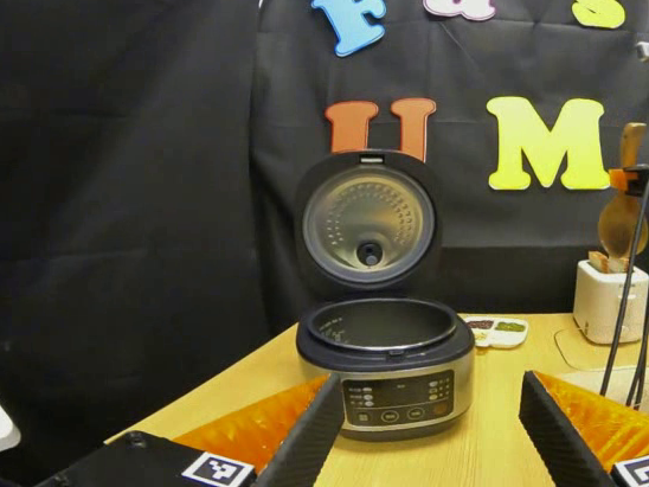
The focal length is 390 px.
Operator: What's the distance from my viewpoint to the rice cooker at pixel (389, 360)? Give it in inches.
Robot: 15.0
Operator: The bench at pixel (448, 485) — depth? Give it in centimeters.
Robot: 30.4
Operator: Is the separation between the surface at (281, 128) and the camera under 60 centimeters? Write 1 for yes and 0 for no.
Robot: 0
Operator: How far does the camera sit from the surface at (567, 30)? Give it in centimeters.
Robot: 74.8
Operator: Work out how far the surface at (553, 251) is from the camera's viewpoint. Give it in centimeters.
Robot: 83.4
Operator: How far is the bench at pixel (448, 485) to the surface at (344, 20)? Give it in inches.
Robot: 50.7
